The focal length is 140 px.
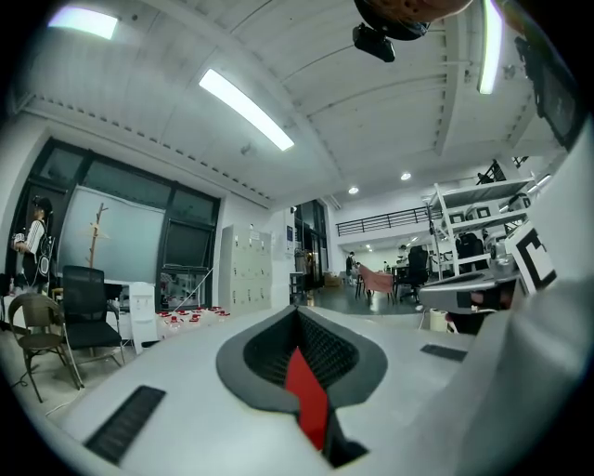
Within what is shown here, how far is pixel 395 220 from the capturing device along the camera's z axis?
19.009ft

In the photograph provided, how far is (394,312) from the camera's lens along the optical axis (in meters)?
1.83

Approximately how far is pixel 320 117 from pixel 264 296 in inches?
116.20

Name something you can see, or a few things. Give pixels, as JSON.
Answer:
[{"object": "cloth", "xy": [306, 396]}]

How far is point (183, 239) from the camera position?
2057 mm

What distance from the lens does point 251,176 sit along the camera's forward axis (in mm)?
2587

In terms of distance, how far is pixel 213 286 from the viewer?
2.24 m

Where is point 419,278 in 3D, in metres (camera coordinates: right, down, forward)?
(2.650, 0.908, 2.312)

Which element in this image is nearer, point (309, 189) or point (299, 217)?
point (309, 189)

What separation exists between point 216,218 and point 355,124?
2.92m

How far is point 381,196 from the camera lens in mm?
6282

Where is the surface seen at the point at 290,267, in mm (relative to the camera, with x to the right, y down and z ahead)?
(-124, 923, 4013)

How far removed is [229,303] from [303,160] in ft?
8.59

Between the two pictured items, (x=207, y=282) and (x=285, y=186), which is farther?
(x=285, y=186)

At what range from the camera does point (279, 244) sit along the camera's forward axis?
3751 mm

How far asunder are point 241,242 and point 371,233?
602.8cm

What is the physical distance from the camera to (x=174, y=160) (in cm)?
165.9

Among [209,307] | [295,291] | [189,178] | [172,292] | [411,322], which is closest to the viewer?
[411,322]
